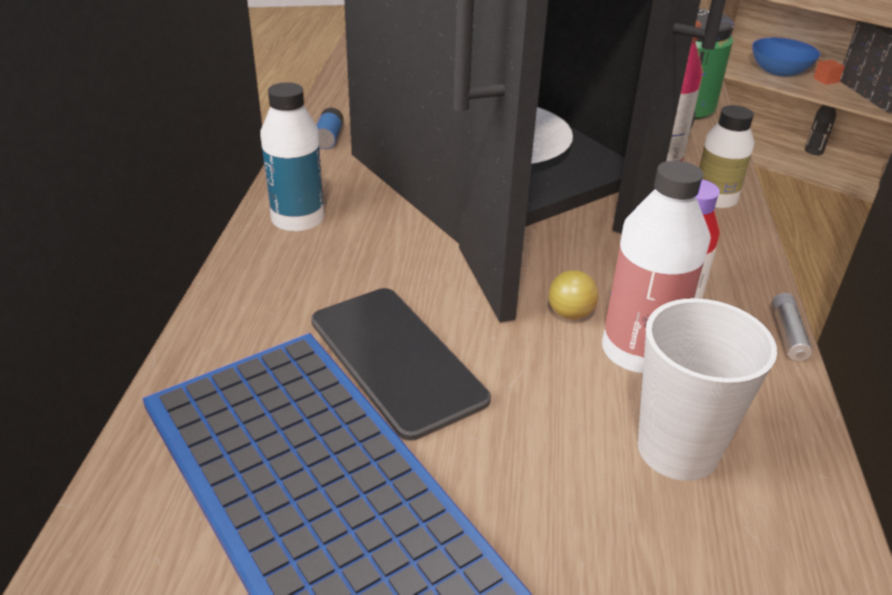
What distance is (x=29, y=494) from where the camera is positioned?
80.9 cm

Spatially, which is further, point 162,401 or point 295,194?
point 295,194

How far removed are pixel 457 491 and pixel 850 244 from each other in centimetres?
171.2

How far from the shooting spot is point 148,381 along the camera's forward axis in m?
0.607

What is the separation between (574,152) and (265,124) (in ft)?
1.075

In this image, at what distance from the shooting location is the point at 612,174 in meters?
0.837

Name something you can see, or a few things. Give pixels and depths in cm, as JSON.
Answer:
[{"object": "battery", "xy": [329, 127], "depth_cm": 88.2}, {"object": "bottle", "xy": [656, 260], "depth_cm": 56.8}]

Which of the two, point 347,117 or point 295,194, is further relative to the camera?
point 347,117

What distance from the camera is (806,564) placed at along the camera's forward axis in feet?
1.637

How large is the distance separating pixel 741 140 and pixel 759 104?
174.5 centimetres

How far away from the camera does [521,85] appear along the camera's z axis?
54.3cm

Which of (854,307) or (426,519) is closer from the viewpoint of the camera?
(426,519)

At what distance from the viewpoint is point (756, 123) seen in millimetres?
2396

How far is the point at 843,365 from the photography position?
141.7 centimetres

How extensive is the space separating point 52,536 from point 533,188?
1.685 feet

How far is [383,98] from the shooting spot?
786 mm

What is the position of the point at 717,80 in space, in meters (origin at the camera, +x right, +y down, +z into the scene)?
(0.310, -0.248, 0.948)

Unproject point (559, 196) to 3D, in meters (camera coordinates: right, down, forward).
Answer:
(0.110, -0.097, 0.800)
